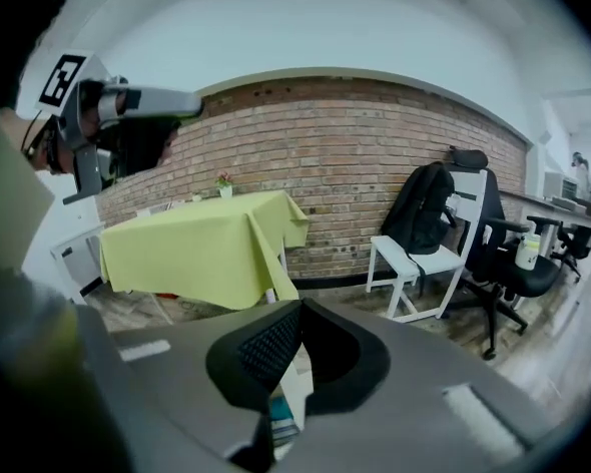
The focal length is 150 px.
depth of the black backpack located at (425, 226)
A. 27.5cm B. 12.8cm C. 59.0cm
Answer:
C.
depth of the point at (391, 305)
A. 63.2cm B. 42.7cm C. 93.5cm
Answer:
A.
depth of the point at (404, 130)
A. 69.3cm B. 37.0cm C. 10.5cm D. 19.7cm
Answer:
A.
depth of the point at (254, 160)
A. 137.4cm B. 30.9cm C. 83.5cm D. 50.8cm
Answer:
C.
